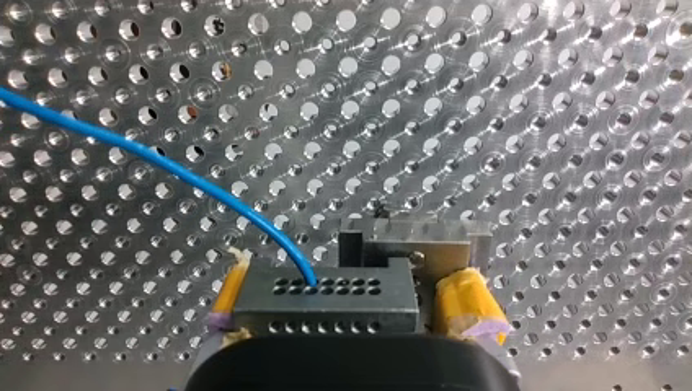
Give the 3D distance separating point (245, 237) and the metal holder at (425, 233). 0.159 m
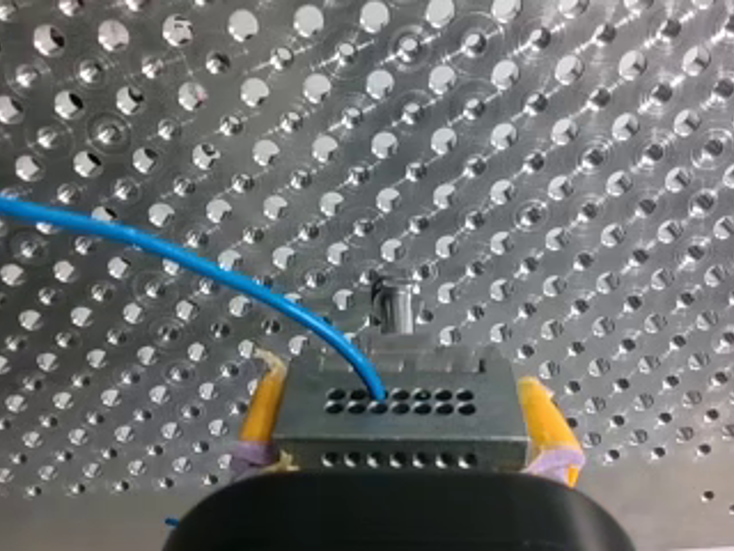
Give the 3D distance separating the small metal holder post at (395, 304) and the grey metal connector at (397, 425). 0.129 m
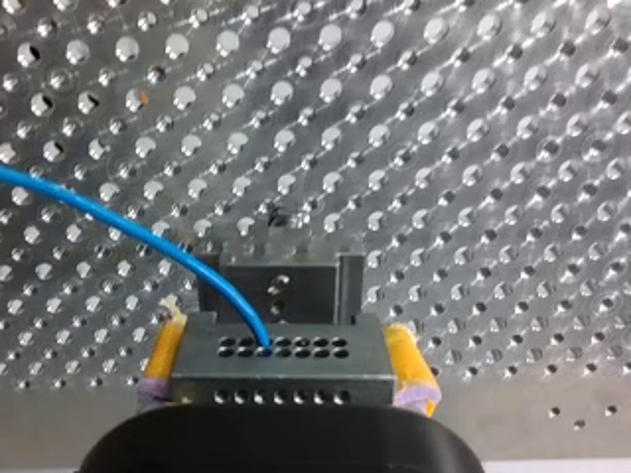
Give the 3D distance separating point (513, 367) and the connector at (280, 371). 0.233 m
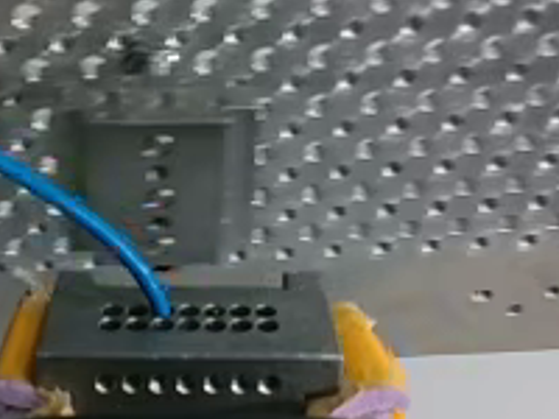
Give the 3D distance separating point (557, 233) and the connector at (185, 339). 0.277 m
